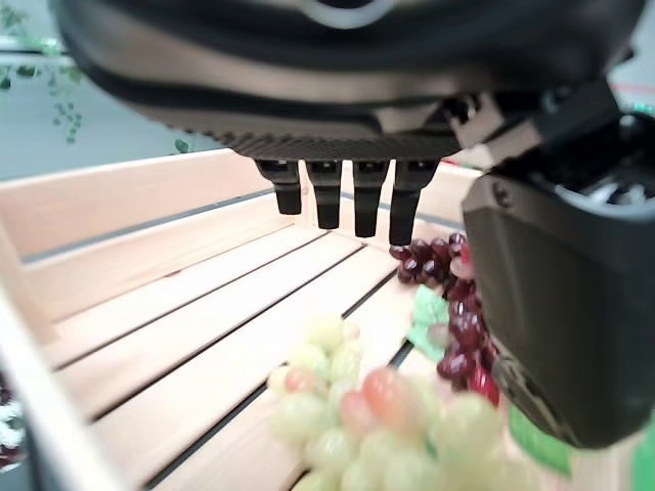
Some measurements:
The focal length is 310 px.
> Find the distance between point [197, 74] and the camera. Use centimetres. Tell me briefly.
Estimated at 5.2 centimeters.
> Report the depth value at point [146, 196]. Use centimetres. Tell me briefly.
I'd say 31.4 centimeters.
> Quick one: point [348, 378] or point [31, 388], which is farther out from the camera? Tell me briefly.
Point [348, 378], it's more distant.
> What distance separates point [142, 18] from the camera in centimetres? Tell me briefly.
4.6 centimeters or so.
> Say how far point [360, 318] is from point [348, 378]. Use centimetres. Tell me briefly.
It's about 7.1 centimeters.
